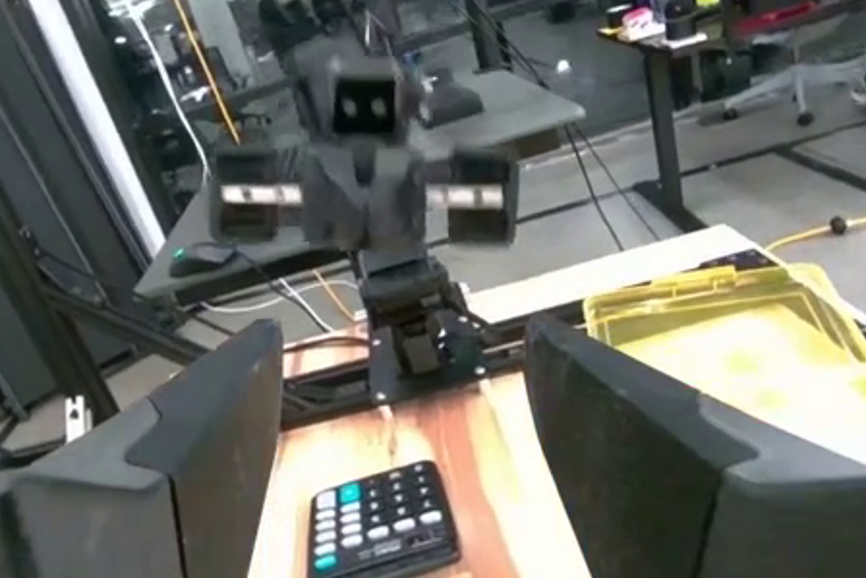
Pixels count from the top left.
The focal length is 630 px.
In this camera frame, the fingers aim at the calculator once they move down.
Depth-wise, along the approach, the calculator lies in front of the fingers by 27cm.
